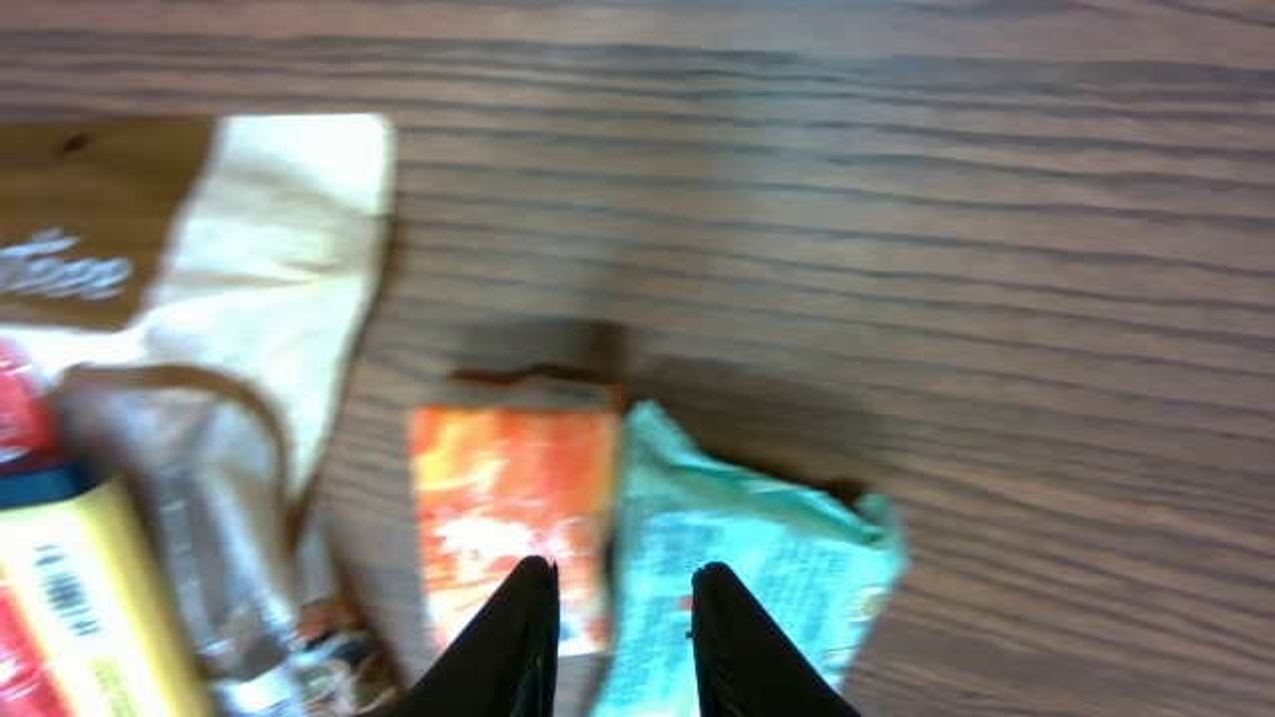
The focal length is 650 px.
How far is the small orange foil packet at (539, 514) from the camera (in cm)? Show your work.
True span ≈ 5.0 cm
Opposite edges: (417, 509), (610, 518)
Span in the image = √((610 - 417)² + (518 - 509)²) = 193 px
Depth = focal length · true span / span in the image = 650 · 5.0 / 193 = 16.8 cm
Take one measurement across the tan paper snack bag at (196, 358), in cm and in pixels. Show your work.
True span ≈ 14.1 cm
Opposite edges: (196, 118), (196, 652)
Span in the image = 652 - 118 = 534 px
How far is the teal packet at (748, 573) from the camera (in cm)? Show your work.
True span ≈ 7.1 cm
Opposite edges: (615, 558), (890, 589)
Span in the image = √((890 - 615)² + (589 - 558)²) = 277 px
Depth = focal length · true span / span in the image = 650 · 7.1 / 277 = 16.7 cm
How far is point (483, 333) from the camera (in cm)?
18.2
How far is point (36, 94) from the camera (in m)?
0.173
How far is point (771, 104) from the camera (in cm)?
16.0
